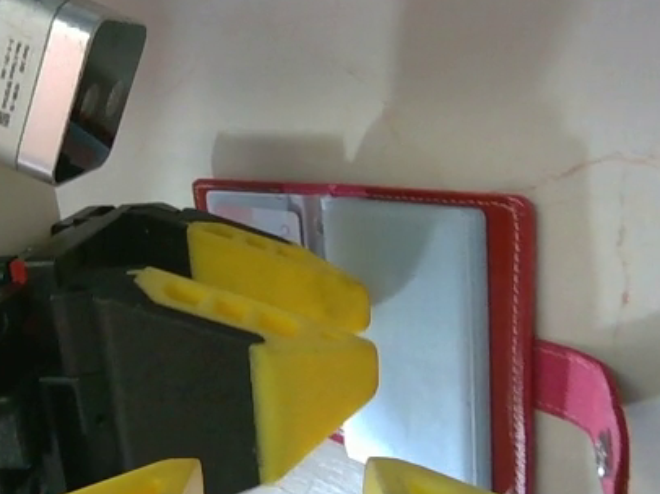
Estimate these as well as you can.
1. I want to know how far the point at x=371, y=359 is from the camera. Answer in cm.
Roughly 16.0 cm
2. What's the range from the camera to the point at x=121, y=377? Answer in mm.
Roughly 139 mm
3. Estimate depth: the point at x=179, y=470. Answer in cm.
Roughly 8.3 cm
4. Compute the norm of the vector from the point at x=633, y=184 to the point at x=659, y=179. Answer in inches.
Roughly 0.2 in
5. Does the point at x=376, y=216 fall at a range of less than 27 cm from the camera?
Yes
